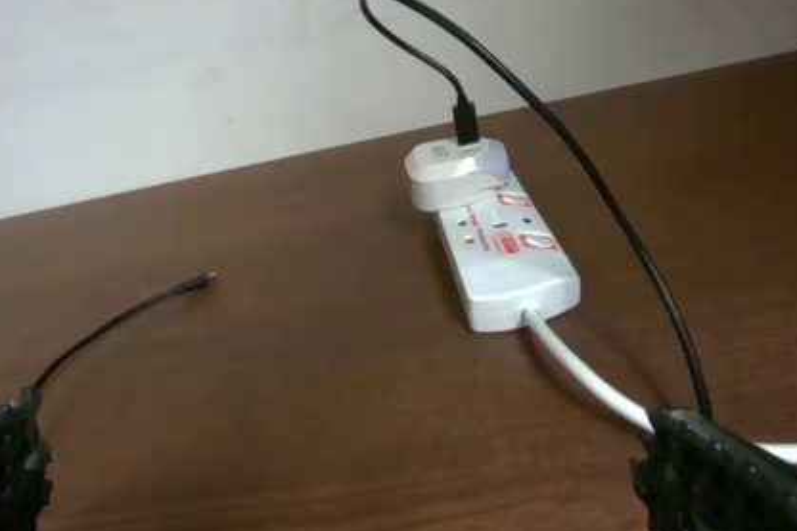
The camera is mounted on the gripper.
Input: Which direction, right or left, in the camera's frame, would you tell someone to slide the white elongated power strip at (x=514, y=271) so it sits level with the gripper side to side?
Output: Left.
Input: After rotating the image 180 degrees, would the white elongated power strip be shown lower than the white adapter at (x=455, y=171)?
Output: No.
